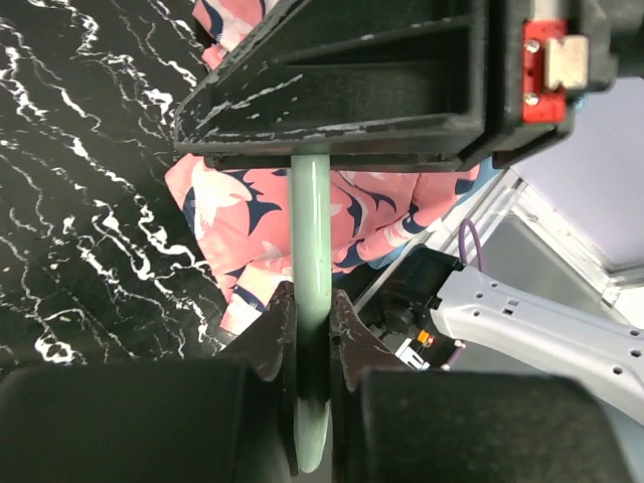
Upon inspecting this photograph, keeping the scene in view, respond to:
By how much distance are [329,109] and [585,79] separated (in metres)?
0.054

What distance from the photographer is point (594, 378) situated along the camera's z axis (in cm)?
3.4

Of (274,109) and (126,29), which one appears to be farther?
(126,29)

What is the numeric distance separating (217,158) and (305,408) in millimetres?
82

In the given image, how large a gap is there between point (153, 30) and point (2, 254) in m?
0.365

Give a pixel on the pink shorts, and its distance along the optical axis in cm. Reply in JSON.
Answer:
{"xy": [252, 216], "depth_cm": 52.0}

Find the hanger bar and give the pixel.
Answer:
[311, 231]

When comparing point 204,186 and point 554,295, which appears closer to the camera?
point 204,186

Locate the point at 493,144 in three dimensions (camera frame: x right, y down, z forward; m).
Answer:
(0.040, -0.024, 0.092)

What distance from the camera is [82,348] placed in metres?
0.445

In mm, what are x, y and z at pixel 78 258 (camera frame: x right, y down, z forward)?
(-294, 15, 468)

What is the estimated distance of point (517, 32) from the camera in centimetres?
7.6

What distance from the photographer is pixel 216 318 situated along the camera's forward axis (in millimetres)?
484

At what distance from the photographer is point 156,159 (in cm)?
51.8

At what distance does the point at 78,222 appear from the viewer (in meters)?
0.478

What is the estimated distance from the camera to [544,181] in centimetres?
61.4

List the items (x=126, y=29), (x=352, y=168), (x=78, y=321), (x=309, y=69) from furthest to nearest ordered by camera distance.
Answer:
(x=126, y=29) → (x=78, y=321) → (x=352, y=168) → (x=309, y=69)

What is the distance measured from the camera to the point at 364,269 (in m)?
0.542

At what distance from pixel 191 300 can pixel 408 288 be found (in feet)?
0.864
